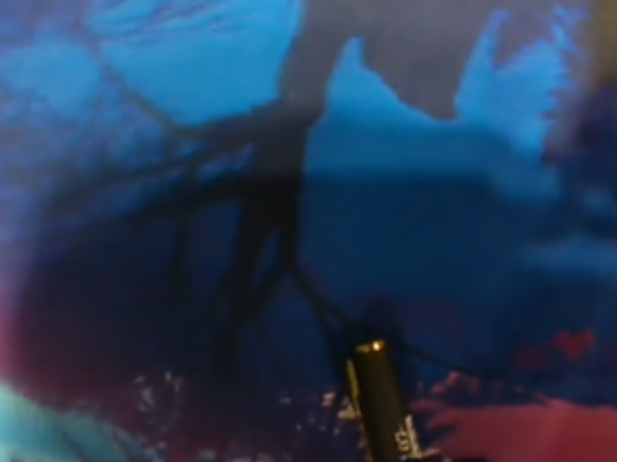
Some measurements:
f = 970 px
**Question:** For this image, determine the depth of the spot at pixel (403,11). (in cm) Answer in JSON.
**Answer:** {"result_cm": 26.4}

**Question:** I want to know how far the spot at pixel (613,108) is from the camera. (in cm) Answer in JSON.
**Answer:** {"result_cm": 26.7}

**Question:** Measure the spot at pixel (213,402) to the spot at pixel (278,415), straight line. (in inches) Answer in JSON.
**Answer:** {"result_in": 0.8}

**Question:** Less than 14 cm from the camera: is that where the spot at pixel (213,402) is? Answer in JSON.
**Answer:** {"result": false}

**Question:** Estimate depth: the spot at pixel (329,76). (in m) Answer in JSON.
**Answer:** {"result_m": 0.268}

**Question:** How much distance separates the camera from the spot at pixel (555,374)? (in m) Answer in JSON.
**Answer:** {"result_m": 0.281}

